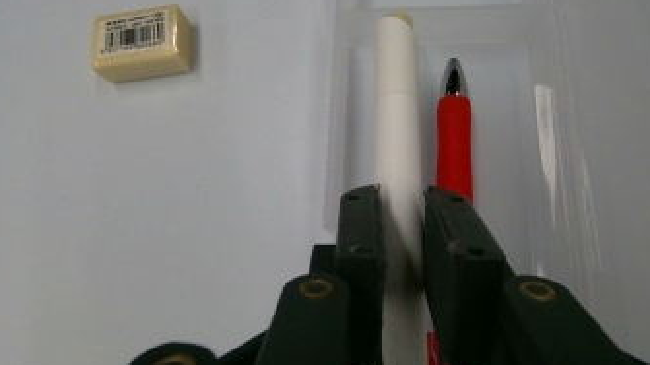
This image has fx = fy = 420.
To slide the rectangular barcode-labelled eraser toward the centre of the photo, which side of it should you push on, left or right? Left.
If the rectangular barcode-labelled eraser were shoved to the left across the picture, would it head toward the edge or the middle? The edge.
